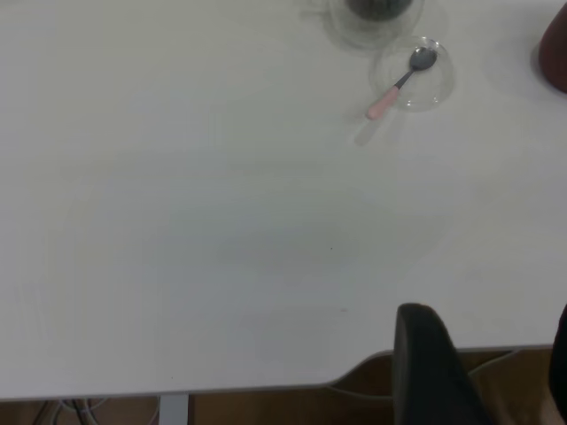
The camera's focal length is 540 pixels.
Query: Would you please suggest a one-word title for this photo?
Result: Tabletop
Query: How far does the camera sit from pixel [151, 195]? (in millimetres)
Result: 525
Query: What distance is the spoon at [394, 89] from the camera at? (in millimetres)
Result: 572
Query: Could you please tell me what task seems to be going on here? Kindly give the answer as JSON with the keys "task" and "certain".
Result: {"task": "unclear; the gripper is over the edge of a white table and isn't holding anything in view", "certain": false}
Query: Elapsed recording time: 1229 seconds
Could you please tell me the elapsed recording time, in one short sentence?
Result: The elapsed recording time is 1229 seconds.
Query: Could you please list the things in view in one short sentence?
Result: There is a white table with a pink-handled spoon on a clear saucer, a clear cup with dark contents, part of a dark red object, and black gripper fingers.
